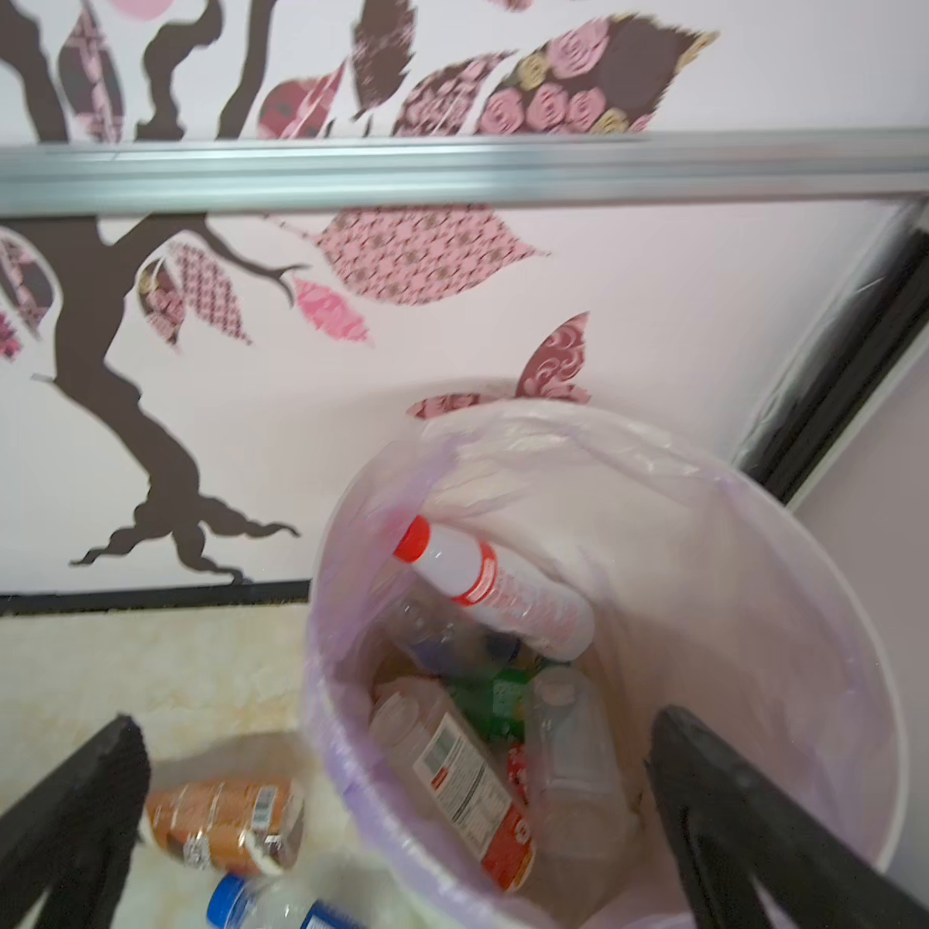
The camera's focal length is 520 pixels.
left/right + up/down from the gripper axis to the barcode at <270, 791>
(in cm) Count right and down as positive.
(-9.2, 31.3)

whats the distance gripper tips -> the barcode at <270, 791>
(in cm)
37.3

